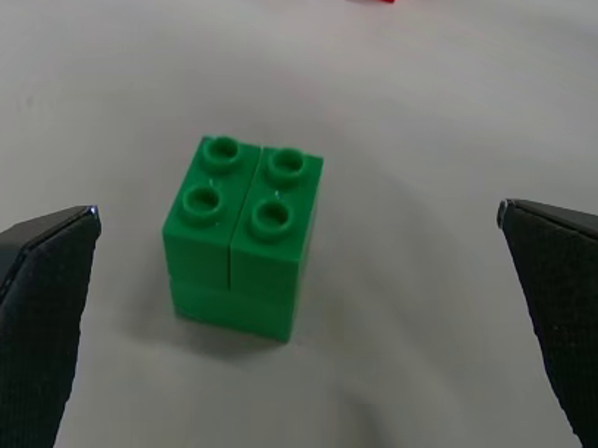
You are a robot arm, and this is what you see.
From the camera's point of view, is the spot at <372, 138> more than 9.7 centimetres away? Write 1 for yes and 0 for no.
1
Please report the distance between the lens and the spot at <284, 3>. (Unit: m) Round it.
0.24 metres
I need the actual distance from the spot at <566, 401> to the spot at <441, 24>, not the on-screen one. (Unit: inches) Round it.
7 inches
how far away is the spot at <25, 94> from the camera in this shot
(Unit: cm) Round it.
19 centimetres
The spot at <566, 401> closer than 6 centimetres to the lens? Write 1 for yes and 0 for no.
0
